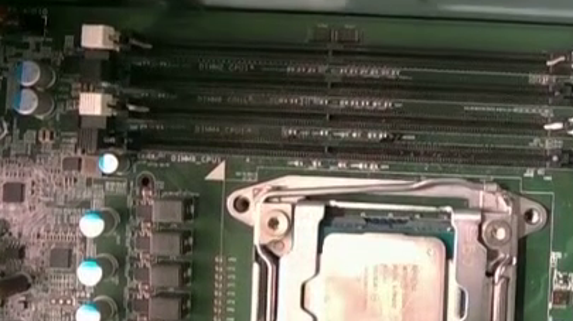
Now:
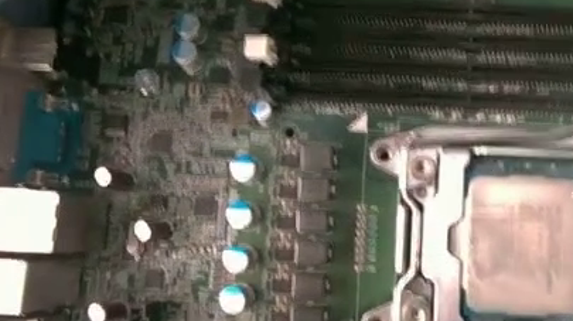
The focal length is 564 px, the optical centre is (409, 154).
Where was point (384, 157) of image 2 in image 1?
[242, 207]
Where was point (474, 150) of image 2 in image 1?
[330, 204]
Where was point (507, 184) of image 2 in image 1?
[362, 240]
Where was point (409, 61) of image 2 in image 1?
[264, 108]
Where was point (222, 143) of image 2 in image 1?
[77, 193]
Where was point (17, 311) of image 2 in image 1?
out of view
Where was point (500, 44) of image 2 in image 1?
[363, 87]
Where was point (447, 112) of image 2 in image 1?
[308, 160]
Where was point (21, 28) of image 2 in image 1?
out of view
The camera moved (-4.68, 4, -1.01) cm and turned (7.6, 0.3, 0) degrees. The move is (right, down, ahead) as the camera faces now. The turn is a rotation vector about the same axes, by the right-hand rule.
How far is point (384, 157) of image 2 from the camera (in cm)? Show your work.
In image 1: (242, 207)
Lens distortion: small
Without the rotation = (242, 207) rotated by (-7.6, -0.3, 0) degrees = (235, 284)
Disparity in x = 235 - 384 = -149 px
Pixels from centre = 235 - 409 = -174 px
Depth = (focal length * move right - pixels from centre * move ahead) / disparity = (564 * (-4.68) - (-174) * (-1.01)) / (-149) = (-2639.52 - 175.74) / (-149) = -2815.26 / (-149) = 18.9 cm
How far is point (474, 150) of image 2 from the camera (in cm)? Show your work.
In image 1: (330, 204)
Lens distortion: small
Without the rotation = (330, 204) rotated by (-7.6, -0.3, 0) degrees = (325, 281)
Disparity in x = 325 - 474 = -149 px
Pixels from centre = 325 - 409 = -84 px
Depth = (focal length * move right - pixels from centre * move ahead) / disparity = (564 * (-4.68) - (-84) * (-1.01)) / (-149) = (-2639.52 - 84.84) / (-149) = -2724.36 / (-149) = 18.3 cm
